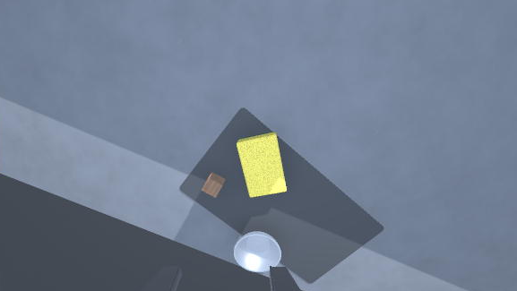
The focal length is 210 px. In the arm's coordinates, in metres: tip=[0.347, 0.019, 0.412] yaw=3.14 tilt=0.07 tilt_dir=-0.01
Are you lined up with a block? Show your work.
Block: pixel (213, 184)
Where the gripper would land: (256, 133)
Error right in the image ≈ -0.077 m
Error up in the image ≈ -0.092 m
Image right, in the arm's axes = (cos(yaw), sin(yaw)) = (cos(3.14), sin(3.14)) = (-1.000, 0.002)
Image up, in the arm's axes = (-sin(yaw), cos(yaw)) = (-0.002, -1.000)
Move = error right × image right + error up × image up = -0.077 × (-1.000, 0.002) + (-0.092) × (-0.002, -1.000) = (0.077, 0.092) m
Target = tip + move = (0.347, 0.019) + (0.077, 0.092) = (0.424, 0.111) m
Length of the move = √(0.077² + 0.092²) = 0.120 m
Lined up (within 0.02 m)? 0.120 ≥ 0.02, so no
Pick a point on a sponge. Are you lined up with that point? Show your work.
Sponge: pixel (262, 164)
Where the gripper would land: (256, 133)
Error right in the image ≈ 0.013 m
Error up in the image ≈ -0.047 m
Image right, in the arm's axes = (cos(yaw), sin(yaw)) = (cos(3.14), sin(3.14)) = (-1.000, 0.002)
Image up, in the arm's axes = (-sin(yaw), cos(yaw)) = (-0.002, -1.000)
Move = error right × image right + error up × image up = 0.013 × (-1.000, 0.002) + (-0.047) × (-0.002, -1.000) = (-0.013, 0.047) m
Target = tip + move = (0.347, 0.019) + (-0.013, 0.047) = (0.334, 0.066) m
Length of the move = √((-0.013)² + 0.047²) = 0.049 m
Lined up (within 0.02 m)? 0.049 ≥ 0.02, so no
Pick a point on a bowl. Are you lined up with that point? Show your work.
Bowl: pixel (257, 252)
Where the gripper would land: (256, 133)
Error right in the image ≈ 0.008 m
Error up in the image ≈ -0.266 m
Image right, in the arm's axes = (cos(yaw), sin(yaw)) = (cos(3.14), sin(3.14)) = (-1.000, 0.002)
Image up, in the arm's axes = (-sin(yaw), cos(yaw)) = (-0.002, -1.000)
Move = error right × image right + error up × image up = 0.008 × (-1.000, 0.002) + (-0.266) × (-0.002, -1.000) = (-0.007, 0.266) m
Target = tip + move = (0.347, 0.019) + (-0.007, 0.266) = (0.340, 0.285) m
Length of the move = √((-0.007)² + 0.266²) = 0.266 m
Lined up (within 0.02 m)? 0.266 ≥ 0.02, so no
